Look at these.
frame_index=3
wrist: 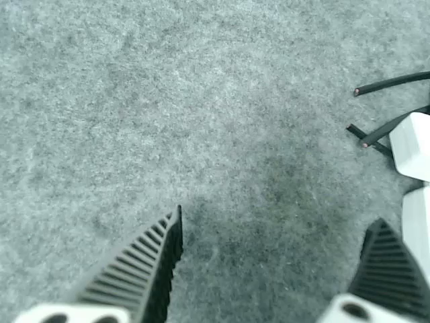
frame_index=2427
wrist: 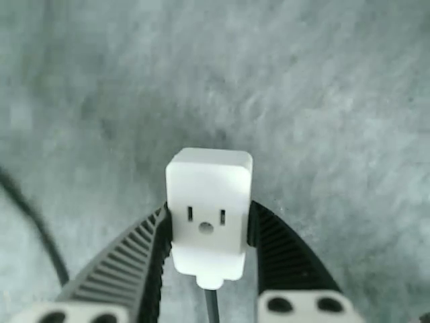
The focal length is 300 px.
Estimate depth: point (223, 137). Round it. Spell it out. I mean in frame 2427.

five inches

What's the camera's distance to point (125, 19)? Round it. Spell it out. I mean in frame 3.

seven inches

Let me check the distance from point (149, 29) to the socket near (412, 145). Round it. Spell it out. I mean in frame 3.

six inches

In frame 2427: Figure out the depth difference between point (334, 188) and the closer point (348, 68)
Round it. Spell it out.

one inch

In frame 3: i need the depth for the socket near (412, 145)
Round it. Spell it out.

six inches

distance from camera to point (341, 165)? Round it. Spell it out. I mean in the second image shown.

six inches

